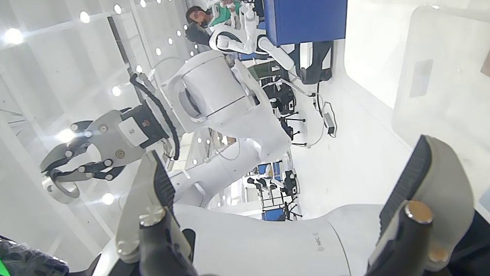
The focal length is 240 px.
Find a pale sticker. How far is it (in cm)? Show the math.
Position in the image: (421, 77)
Edge pixels: (417, 96), (424, 60)
Size in the image = sqrt((424 - 417)^2 + (96 - 60)^2) = 37 px
Physical size ≈ 5.7 cm
Depth = focal length * physical size / size in the image = 240 * 5.7 / 37 = 37.0 cm
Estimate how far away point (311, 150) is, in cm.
330.8
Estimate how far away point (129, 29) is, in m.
4.927
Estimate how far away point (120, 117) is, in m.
0.312
